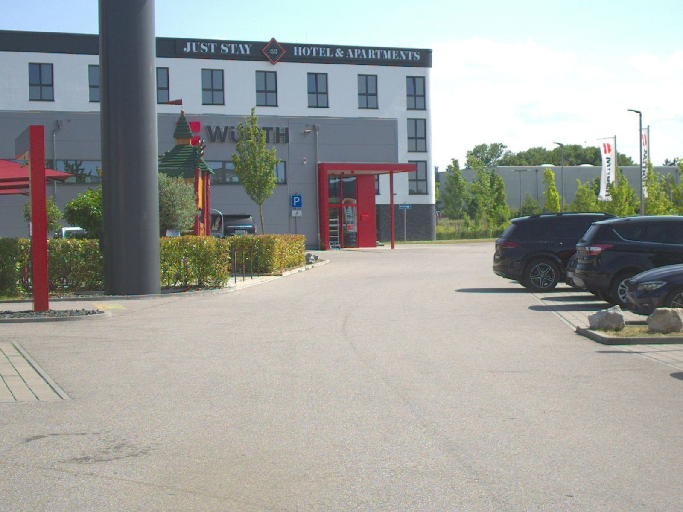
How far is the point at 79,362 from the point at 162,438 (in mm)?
6664

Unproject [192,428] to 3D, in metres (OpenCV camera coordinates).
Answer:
(-1.18, 1.36, 11.56)

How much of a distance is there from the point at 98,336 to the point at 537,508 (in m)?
13.5

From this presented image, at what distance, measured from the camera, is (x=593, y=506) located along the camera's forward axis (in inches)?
324

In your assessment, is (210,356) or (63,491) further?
(210,356)

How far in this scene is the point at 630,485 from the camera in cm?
907

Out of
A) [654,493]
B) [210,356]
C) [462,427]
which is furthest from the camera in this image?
[210,356]

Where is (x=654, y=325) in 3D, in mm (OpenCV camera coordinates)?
(4934, 1094, 23092)

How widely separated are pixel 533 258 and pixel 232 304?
27.5 ft

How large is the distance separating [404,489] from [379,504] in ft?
1.71

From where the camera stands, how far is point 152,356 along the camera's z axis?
712 inches

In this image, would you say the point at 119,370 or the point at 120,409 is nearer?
the point at 120,409

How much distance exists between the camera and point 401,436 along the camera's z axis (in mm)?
11208

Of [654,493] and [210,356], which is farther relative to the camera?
[210,356]

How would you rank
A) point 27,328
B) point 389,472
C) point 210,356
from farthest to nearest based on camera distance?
point 27,328 → point 210,356 → point 389,472

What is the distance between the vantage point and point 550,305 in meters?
28.2

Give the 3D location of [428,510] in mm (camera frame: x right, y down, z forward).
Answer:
(484, 1409, 8149)

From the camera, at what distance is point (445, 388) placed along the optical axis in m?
14.5

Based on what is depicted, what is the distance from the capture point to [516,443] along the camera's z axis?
1079 centimetres

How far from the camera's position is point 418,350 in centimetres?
1877

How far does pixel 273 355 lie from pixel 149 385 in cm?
351

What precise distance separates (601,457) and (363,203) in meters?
69.5

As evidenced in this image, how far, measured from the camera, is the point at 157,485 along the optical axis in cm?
893
